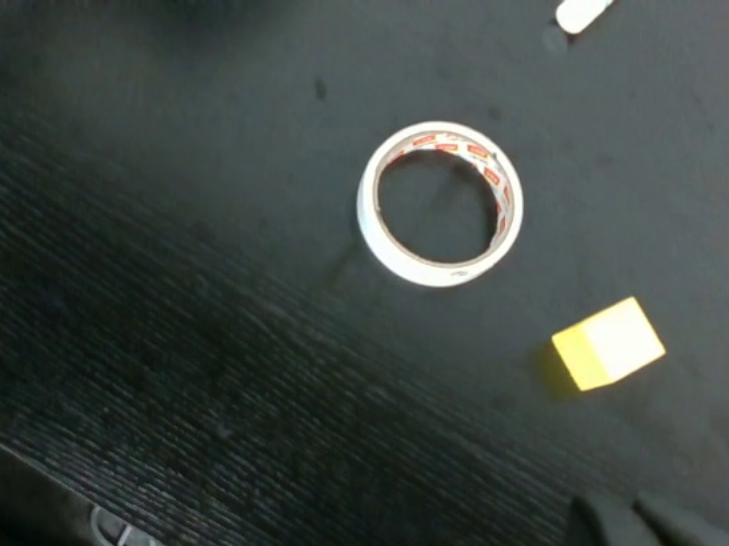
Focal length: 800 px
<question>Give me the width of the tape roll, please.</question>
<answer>Something like 9.8 cm.</answer>
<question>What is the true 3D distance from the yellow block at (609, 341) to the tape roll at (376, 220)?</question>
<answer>Straight line: 14.2 cm.</answer>
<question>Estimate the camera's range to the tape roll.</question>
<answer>The tape roll sits about 44.7 cm away.</answer>
